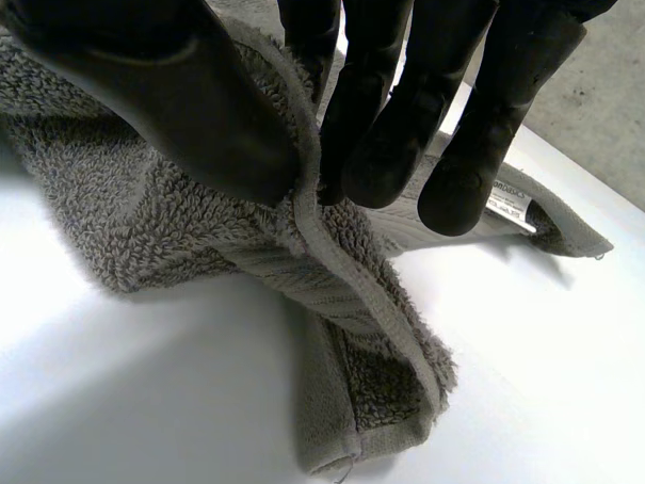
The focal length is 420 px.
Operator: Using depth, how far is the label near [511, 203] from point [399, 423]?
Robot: 0.184 m
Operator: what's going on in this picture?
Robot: a black robot hand is over a crumpled grey towel on a smooth white surface, with its thumb and fingers around the towel's edge.
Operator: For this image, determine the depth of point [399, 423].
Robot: 0.144 m
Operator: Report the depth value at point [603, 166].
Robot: 0.593 m
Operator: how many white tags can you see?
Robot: just one
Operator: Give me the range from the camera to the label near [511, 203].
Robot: 0.274 m
